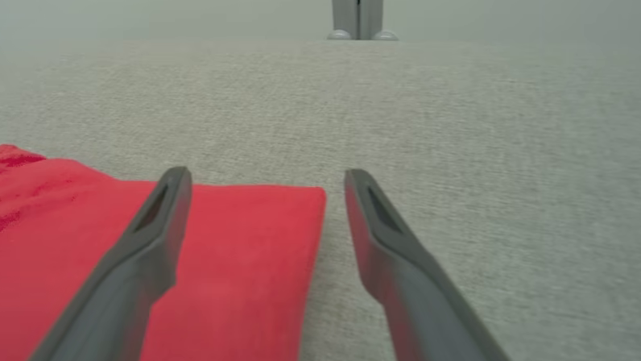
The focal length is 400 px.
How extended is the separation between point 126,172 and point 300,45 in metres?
0.19

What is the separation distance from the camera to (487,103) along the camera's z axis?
0.25m

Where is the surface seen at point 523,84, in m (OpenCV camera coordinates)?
(0.125, -0.061, 0.267)

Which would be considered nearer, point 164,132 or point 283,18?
point 164,132

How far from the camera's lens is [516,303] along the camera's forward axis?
16.1 centimetres

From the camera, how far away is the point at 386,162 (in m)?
0.22

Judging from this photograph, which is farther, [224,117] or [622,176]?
[224,117]

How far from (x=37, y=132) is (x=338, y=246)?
25.3 centimetres

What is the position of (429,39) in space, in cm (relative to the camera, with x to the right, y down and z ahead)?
(15.9, -20.8, 60.5)

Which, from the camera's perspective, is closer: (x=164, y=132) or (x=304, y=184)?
(x=304, y=184)

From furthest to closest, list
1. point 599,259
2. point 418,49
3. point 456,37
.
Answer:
point 456,37 > point 418,49 > point 599,259

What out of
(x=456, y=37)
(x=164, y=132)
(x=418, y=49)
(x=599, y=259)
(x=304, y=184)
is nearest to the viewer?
(x=599, y=259)

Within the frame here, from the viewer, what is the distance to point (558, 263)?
0.564 ft

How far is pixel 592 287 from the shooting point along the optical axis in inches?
6.49

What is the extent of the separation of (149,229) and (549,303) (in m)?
0.15

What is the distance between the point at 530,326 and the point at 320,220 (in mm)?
81

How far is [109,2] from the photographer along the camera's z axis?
0.66m

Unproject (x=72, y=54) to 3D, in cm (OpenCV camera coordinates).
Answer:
(-26.8, -13.7, 38.5)

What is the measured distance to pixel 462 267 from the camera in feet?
0.56

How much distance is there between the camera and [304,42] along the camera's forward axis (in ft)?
1.13

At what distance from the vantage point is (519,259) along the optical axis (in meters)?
0.17

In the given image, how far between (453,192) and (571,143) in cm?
7.1

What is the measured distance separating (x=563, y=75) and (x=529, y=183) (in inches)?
4.58
